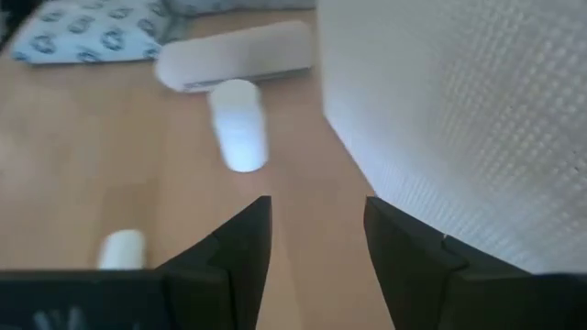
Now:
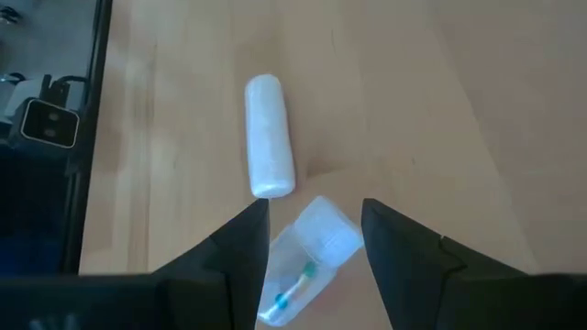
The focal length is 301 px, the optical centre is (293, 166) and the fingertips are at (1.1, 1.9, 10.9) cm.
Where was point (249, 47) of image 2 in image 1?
[122, 195]
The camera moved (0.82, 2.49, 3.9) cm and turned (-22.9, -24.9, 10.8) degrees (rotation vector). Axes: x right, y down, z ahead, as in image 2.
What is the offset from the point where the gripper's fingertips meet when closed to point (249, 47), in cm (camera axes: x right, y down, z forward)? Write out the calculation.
In image 1: (122, 195)
Lens distortion: small
Corrected for the turn = (122, 195) rotated by (22.9, 24.9, -10.8) degrees = (263, 92)
Shift in y = 92 − 47 = 45 px
Pixels from centre = 92 − 166 = -74 px
Depth = (focal length × move down − pixels from centre × move ahead) / shift = (301 × 2.49 − (-74) × 3.9) / 45 = (749.49 − (-288.6)) / 45 = 1038.09 / 45 = 23.1 cm
Right of the camera = (x − centre x) × depth / focal length = (249 − 293) × 23.1 / 301 = -3.4 cm
Down from the camera = (y − centre y) × depth / focal length = (47 − 166) × 23.1 / 301 = -9.1 cm
Offset = (right, down, depth) − fingertips = (-3.4, -9.1, 23.1) − (1.1, 1.9, 10.9) = (-4.5, -11.0, 12.2) cm
Between the fingers? no
